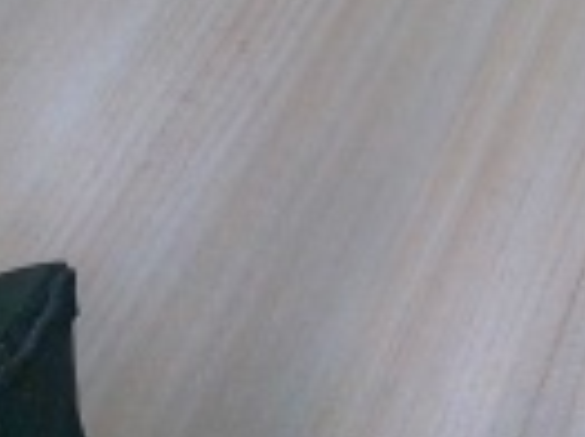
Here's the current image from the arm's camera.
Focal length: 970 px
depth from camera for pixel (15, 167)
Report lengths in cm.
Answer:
15.9 cm
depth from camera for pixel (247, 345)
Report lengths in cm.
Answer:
14.1 cm
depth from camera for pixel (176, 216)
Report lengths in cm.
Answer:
15.3 cm
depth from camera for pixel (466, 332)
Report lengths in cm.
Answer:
14.3 cm
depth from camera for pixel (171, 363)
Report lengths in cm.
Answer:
14.0 cm
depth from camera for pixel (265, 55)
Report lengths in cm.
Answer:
17.1 cm
